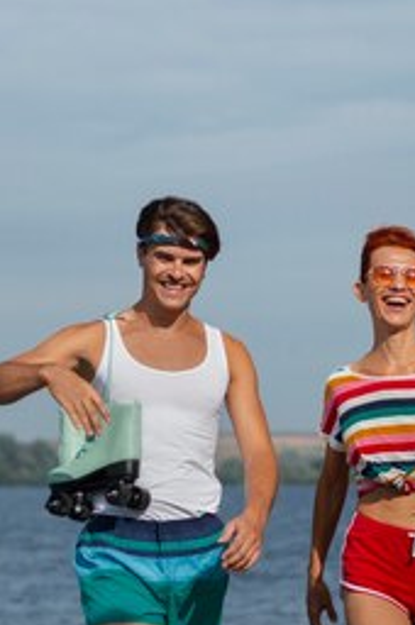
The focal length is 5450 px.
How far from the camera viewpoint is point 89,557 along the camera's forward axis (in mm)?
16237

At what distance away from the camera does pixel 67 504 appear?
52.6ft

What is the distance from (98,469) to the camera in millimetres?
15837

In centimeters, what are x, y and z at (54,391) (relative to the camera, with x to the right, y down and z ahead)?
(-44, 23, 1570)

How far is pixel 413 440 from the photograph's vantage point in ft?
53.4

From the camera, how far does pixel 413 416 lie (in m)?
16.3

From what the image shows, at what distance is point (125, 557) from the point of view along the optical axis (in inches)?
632

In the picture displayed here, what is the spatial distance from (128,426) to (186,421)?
14.8 inches

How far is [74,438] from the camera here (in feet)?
52.0

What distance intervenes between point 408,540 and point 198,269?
1057 mm

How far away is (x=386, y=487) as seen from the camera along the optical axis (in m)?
16.3

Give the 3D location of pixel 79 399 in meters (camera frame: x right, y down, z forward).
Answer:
(-0.37, 0.25, 15.56)

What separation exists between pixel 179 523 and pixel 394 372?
32.9 inches

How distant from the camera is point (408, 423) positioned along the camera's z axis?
1629 centimetres

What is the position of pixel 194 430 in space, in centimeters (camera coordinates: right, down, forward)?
(-4, 35, 1623)

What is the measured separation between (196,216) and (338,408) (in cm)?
76

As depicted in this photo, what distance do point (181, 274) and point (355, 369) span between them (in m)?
0.65

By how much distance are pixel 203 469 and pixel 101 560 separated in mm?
453
